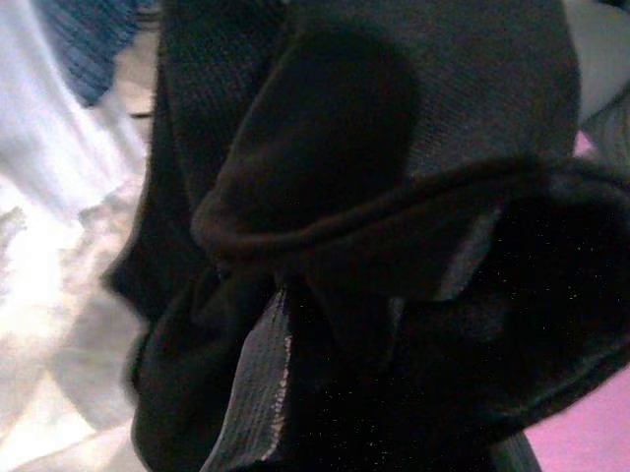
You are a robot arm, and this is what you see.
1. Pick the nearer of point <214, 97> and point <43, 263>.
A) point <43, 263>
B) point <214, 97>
B
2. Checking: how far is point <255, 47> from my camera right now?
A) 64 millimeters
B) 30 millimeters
A
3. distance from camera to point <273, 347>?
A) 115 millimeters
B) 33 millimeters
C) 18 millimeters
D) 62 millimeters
D
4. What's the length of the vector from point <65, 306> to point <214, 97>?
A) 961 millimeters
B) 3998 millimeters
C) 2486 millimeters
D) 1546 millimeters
A
